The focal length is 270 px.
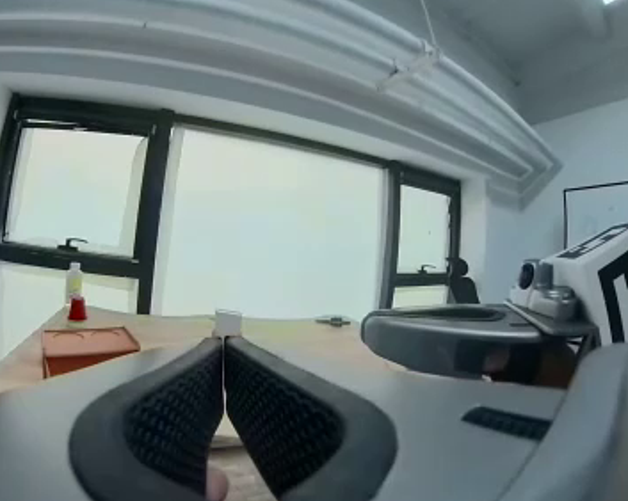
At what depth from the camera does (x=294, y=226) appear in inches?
67.36

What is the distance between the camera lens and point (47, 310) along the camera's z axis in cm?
95.9

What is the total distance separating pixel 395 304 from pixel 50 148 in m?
2.583

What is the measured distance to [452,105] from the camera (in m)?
1.573

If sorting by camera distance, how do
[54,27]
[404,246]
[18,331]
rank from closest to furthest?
[54,27]
[18,331]
[404,246]

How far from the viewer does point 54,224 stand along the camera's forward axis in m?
0.965

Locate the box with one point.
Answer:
[89, 347]

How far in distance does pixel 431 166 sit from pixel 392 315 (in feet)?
7.420

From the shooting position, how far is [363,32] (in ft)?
3.115

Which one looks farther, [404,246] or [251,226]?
[404,246]

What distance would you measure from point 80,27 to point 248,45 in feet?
2.659

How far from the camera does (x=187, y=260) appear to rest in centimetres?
136.9

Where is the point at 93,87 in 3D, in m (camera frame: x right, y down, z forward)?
(-0.986, -0.773, 0.822)

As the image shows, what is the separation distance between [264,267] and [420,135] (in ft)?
4.653

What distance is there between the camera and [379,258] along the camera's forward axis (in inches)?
83.78

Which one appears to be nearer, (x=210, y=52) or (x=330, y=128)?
(x=210, y=52)

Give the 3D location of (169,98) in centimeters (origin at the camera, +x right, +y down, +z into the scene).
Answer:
(-65.6, -74.4, 103.6)

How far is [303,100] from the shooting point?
1.340 metres
